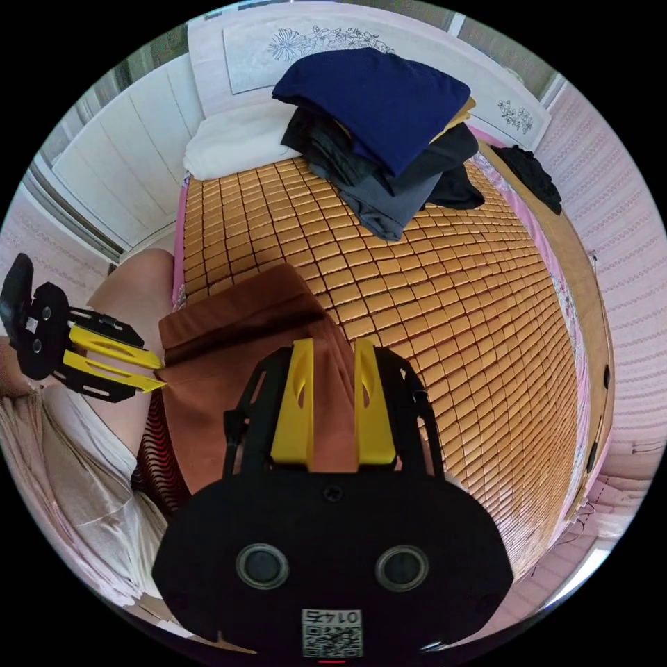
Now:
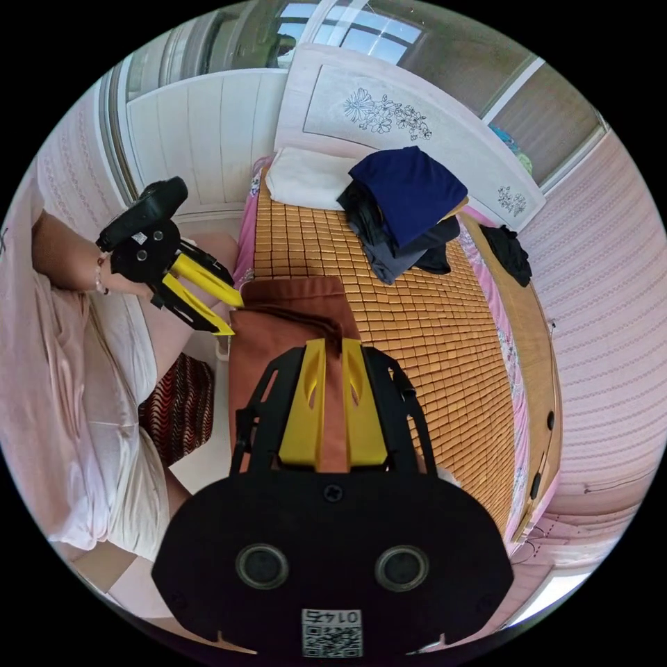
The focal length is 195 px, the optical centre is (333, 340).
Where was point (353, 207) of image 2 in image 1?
[306, 142]
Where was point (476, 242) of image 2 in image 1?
[495, 165]
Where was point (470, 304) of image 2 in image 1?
[515, 247]
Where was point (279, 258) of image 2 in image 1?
[215, 255]
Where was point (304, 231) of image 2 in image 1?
[247, 202]
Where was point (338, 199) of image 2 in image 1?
[282, 141]
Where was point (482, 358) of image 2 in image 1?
[543, 323]
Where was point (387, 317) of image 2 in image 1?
[402, 296]
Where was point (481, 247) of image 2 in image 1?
[502, 171]
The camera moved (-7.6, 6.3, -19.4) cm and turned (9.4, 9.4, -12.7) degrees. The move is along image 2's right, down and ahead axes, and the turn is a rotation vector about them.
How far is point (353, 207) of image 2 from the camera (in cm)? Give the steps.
Match in image 1: (306, 142)
Lens distortion: too large to triangulate
Depth ~ 48.6 cm
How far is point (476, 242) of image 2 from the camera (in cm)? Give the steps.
Match in image 1: (495, 165)
Lens distortion: too large to triangulate
Depth ~ 82.7 cm
